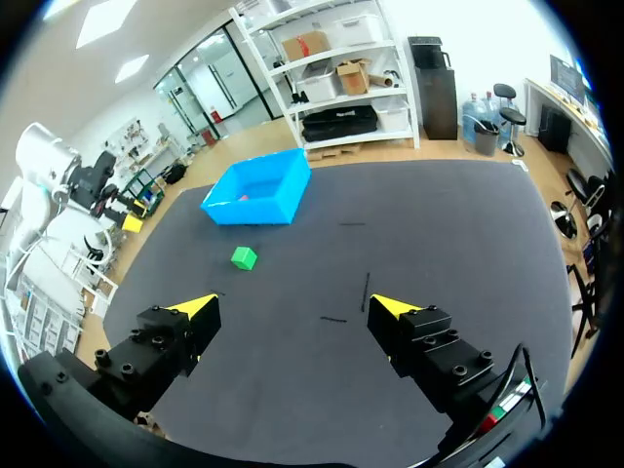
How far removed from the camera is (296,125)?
1.84 meters

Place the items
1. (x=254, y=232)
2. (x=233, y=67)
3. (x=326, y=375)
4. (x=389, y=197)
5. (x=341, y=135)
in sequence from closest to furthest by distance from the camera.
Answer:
1. (x=326, y=375)
2. (x=389, y=197)
3. (x=254, y=232)
4. (x=341, y=135)
5. (x=233, y=67)

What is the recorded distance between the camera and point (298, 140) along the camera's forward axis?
6.255 ft

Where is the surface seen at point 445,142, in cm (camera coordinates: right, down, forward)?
(131.5, -77.1, 143.2)

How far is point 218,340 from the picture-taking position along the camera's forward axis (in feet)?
0.94

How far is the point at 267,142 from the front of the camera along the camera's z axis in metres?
2.68

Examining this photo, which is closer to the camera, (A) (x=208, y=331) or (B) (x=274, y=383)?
(A) (x=208, y=331)

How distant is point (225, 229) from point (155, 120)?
194.14 inches

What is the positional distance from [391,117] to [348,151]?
545 mm

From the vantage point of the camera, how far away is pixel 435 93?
3.813ft

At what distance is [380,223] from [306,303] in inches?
6.84

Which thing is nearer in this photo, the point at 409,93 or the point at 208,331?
the point at 208,331

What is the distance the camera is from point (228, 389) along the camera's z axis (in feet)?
0.72

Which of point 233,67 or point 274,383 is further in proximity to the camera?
point 233,67

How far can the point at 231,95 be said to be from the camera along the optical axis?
3.26 m

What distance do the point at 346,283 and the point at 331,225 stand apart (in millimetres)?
116

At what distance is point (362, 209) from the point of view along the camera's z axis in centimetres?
36.0

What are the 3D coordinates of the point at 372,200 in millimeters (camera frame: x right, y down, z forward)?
(133, -50, 364)

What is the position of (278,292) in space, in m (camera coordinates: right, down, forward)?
(-0.035, 0.102, 0.312)

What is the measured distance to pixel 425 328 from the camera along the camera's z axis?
0.209ft

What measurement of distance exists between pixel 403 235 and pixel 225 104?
4.34 meters

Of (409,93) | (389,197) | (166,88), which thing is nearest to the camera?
(389,197)

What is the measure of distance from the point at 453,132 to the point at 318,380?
6.850 ft
